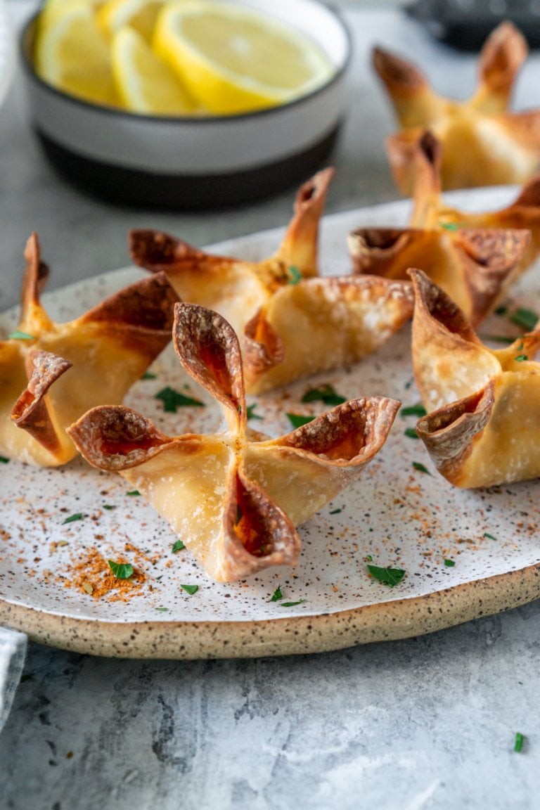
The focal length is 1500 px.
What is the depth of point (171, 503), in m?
0.371
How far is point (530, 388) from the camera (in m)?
0.385
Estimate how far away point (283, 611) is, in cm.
36.2
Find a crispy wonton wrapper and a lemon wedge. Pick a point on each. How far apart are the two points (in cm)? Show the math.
Crispy wonton wrapper: at (234, 462), depth ≈ 36.8 cm
Lemon wedge: at (145, 78), depth ≈ 49.8 cm
Gap in the image plane ≈ 12.7 cm
Depth gap = 49.8 - 36.8 = 13.0 cm
Total distance = √(gap in the image plane² + depth gap²) = √(12.7² + 13.0²) = 18.2 cm
